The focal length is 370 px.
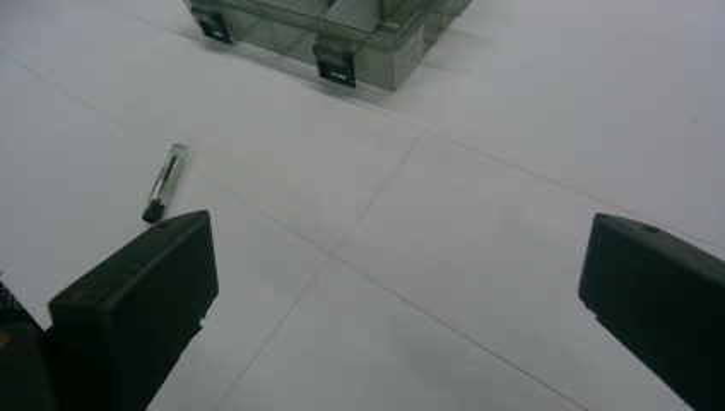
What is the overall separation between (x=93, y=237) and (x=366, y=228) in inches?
6.21

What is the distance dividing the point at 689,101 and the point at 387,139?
0.558 ft

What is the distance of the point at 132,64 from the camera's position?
0.294 metres

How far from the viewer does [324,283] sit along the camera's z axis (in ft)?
0.587

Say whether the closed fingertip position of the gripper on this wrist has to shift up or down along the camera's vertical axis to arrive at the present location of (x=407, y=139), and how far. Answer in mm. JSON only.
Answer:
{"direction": "up", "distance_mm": 47}

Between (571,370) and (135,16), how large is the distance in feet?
1.365

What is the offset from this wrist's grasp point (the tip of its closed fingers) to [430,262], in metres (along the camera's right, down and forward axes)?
(0.024, 0.019, 0.065)

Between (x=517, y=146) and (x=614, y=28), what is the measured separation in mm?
124

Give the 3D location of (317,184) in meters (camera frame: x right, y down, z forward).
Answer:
(-0.025, -0.013, 0.210)

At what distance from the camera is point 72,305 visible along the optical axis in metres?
0.055

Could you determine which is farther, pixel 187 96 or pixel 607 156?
pixel 187 96

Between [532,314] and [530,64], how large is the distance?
162 mm

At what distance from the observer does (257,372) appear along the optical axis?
0.162 metres

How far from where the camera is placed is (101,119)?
0.866ft

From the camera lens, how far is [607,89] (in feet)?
0.715

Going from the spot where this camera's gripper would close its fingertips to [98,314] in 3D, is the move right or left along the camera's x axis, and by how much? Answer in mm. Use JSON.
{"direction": "left", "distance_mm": 48}

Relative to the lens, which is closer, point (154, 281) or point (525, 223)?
point (154, 281)

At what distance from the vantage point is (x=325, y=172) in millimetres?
213

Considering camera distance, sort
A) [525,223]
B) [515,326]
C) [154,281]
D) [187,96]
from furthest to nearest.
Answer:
[187,96]
[525,223]
[515,326]
[154,281]

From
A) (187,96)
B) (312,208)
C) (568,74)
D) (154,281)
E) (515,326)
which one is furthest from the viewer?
(187,96)

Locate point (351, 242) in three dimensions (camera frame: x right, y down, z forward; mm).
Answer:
(-5, 18, 188)

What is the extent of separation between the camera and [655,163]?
18.9cm

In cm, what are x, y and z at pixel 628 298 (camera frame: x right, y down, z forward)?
(5.8, 2.0, 8.0)

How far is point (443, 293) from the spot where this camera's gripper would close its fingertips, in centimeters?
7.1

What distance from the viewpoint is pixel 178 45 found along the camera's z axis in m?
0.300

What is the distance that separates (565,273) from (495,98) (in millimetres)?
113

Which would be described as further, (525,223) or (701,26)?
(701,26)
